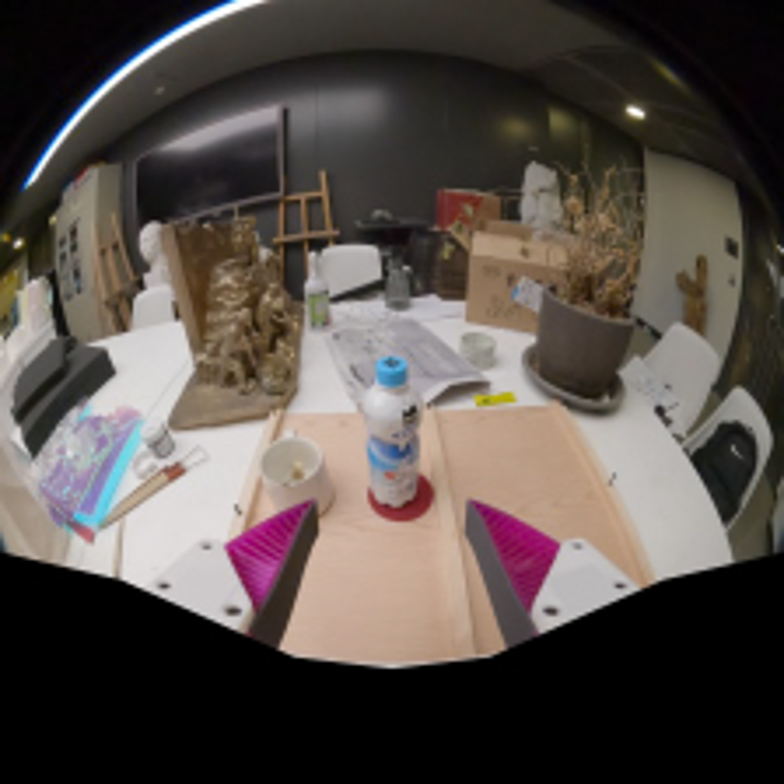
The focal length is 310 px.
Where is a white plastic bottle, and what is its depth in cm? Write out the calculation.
Position in the image: (390, 407)
Edges: (369, 432), (418, 432)
Size in the image = 418 − 369 = 49 px
Actual size ≈ 5.0 cm
Distance = focal length × actual size / size in the image = 310 × 5.0 / 49 = 31.6 cm
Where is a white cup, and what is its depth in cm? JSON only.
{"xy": [292, 470], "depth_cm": 42.3}
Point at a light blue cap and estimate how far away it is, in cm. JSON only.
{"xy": [390, 372], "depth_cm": 28.5}
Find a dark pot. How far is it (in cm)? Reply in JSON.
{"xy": [582, 351], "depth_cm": 50.3}
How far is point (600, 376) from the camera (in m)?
0.523
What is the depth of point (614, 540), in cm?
30.9
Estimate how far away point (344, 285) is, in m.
1.707
